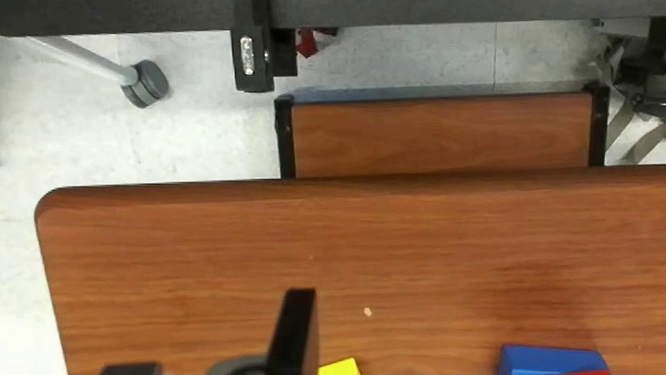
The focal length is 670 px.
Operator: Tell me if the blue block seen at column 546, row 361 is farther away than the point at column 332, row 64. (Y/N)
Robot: N
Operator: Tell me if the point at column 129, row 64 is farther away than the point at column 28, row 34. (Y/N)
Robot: Y
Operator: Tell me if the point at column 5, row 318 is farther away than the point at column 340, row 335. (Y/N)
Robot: Y
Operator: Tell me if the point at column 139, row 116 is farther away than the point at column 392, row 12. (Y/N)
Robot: Y
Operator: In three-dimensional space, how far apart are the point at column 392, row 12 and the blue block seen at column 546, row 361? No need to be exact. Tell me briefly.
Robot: roughly 23 cm
